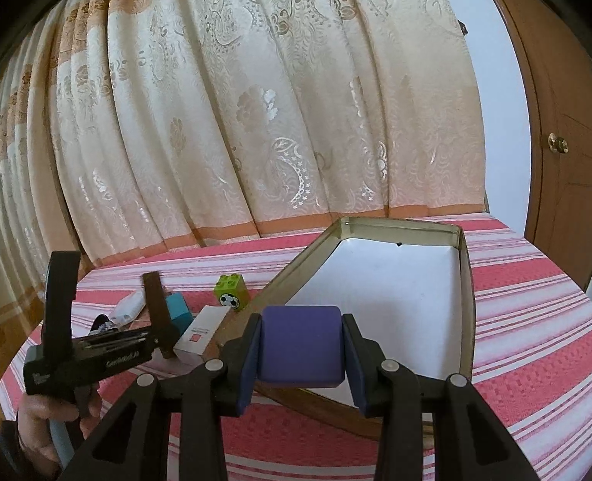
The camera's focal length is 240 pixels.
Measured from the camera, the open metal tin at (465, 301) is 18.5 cm away.
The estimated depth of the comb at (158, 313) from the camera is 21.3 cm.
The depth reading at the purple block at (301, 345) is 9.7 cm.
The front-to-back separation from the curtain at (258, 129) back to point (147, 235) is 11.4 cm.
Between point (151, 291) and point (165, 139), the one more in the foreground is point (151, 291).
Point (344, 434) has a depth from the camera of 12.6 cm.
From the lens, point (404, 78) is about 31.2 cm away.
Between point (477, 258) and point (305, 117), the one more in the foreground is point (477, 258).
